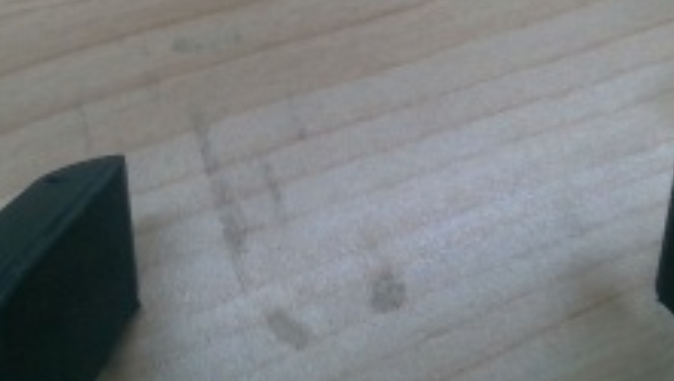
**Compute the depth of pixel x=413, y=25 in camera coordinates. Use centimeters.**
Measured from the camera, pixel x=413, y=25 is 12.5 cm away.

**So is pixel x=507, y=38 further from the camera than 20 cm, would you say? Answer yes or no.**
no

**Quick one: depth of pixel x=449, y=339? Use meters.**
The depth of pixel x=449, y=339 is 0.109 m.

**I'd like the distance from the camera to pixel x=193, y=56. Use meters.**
Looking through the camera, pixel x=193, y=56 is about 0.121 m away.

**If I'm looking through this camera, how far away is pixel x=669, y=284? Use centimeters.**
From the lens, pixel x=669, y=284 is about 10.3 cm away.

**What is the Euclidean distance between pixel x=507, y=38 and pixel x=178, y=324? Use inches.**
Pixel x=507, y=38 and pixel x=178, y=324 are 3.1 in apart.

